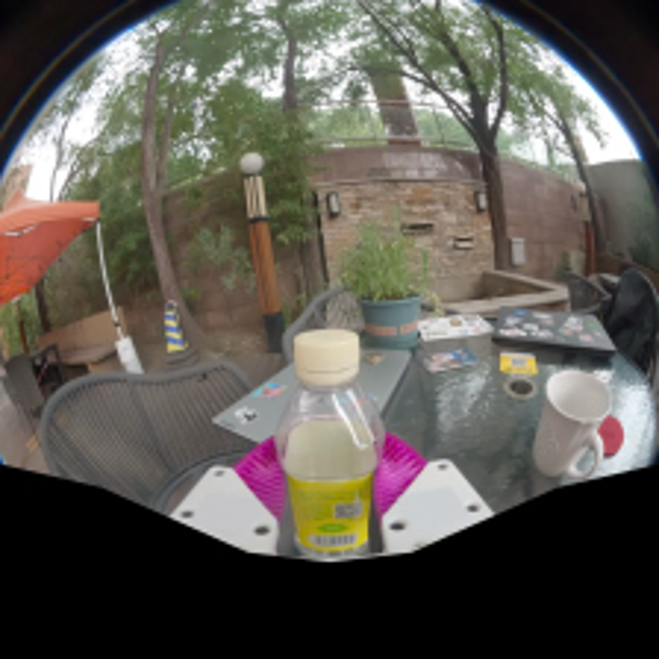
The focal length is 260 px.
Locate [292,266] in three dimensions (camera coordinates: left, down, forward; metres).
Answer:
(0.502, -0.807, 3.271)

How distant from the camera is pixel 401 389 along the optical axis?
428 millimetres

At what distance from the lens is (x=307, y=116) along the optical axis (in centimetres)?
248.1

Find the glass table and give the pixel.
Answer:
[442, 413]

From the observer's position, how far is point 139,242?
2453mm

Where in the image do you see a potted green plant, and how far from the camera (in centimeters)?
(386, 278), 54.9 centimeters

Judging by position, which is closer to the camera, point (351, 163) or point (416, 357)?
point (416, 357)

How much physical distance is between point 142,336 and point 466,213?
520.6cm

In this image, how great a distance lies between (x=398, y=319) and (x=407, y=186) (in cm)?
334.8

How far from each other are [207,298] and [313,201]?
78.83 inches

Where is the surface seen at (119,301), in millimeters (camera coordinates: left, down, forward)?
(3242, -405, 2887)

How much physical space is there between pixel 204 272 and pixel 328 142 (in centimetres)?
254.8

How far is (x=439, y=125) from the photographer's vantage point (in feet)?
9.317

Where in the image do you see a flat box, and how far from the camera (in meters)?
(454, 328), 0.660 meters

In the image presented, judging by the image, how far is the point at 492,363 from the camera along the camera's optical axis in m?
0.463

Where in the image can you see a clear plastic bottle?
(328,448)

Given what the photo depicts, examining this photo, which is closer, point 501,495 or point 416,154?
point 501,495

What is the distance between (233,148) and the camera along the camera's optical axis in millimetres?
2326

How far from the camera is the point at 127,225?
2281mm

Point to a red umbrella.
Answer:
[36,236]

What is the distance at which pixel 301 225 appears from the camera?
2.822 metres

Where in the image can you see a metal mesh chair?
(133, 422)
